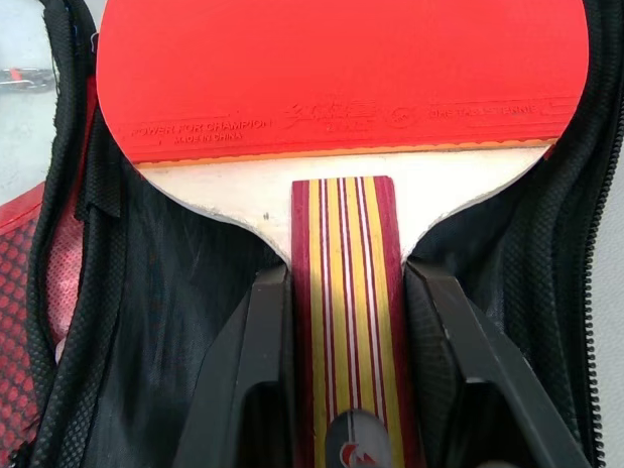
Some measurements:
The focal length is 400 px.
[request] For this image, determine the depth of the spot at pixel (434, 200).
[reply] 9.9 cm
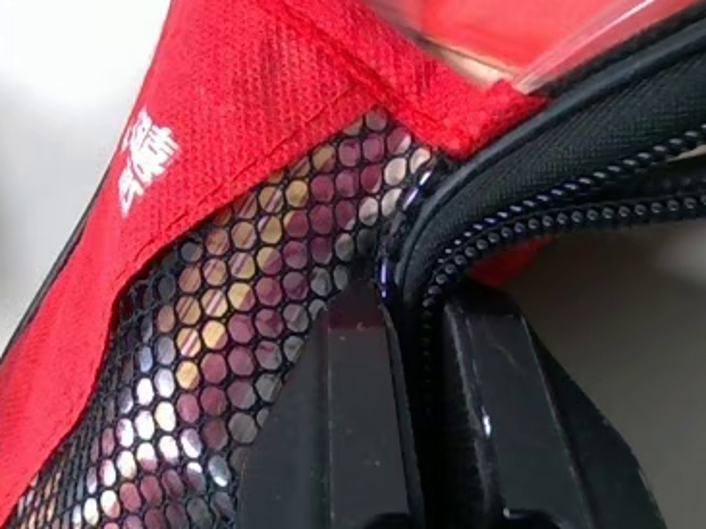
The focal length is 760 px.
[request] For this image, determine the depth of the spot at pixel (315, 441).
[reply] 6.7 cm
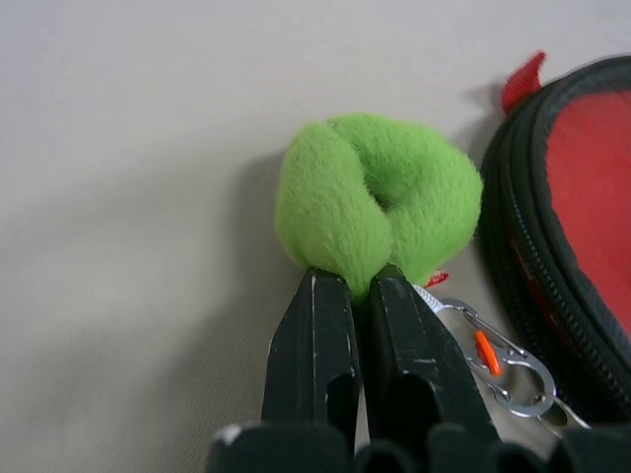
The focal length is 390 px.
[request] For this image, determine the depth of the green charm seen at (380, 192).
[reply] 10.5 cm
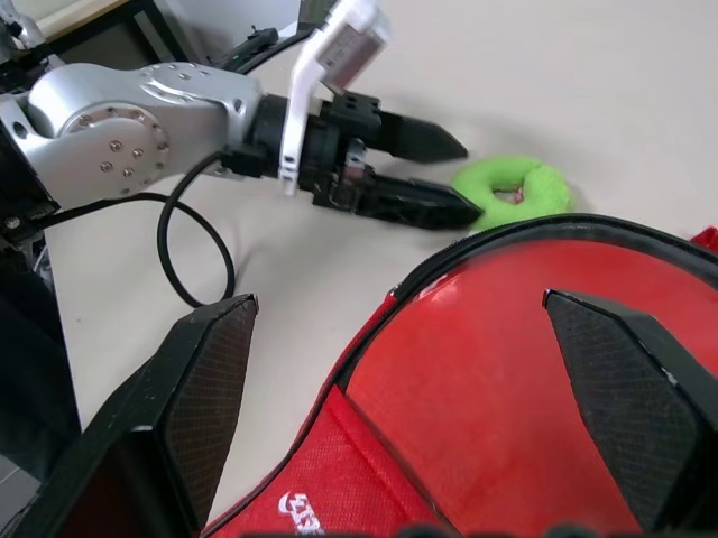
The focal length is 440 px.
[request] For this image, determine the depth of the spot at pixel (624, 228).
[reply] 19.8 cm
